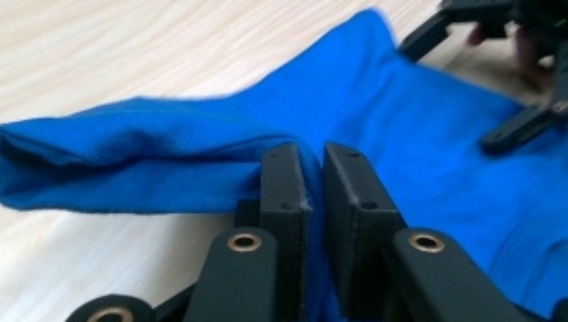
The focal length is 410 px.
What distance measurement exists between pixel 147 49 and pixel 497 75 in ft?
0.907

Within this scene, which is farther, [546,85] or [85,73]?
[546,85]

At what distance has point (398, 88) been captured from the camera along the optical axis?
0.964 feet

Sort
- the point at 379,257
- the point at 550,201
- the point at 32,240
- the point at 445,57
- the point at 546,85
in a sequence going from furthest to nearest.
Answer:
the point at 445,57, the point at 546,85, the point at 550,201, the point at 32,240, the point at 379,257

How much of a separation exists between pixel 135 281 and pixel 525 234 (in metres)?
0.203

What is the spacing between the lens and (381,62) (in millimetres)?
310

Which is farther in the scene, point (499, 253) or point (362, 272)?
point (499, 253)

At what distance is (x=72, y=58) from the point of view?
11.00 inches

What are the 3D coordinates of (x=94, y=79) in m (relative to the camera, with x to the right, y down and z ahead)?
(-0.128, -0.055, 0.269)

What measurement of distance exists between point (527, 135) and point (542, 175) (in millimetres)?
28

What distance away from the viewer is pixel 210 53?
30.2cm

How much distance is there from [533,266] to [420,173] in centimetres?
7.5

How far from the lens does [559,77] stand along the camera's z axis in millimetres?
242

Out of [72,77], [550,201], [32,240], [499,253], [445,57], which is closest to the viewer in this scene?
[32,240]

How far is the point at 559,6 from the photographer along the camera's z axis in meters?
0.246

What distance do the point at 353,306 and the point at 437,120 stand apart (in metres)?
0.226

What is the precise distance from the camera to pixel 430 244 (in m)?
0.073

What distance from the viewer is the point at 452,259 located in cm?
6.7

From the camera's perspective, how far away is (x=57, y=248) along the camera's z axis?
7.54 inches

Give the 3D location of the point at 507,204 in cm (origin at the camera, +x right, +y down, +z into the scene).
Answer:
(12.9, 2.5, 23.8)

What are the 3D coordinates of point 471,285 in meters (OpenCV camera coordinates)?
(0.027, 0.018, 0.060)

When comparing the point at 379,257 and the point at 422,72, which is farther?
the point at 422,72

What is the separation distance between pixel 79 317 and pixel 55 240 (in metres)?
0.160
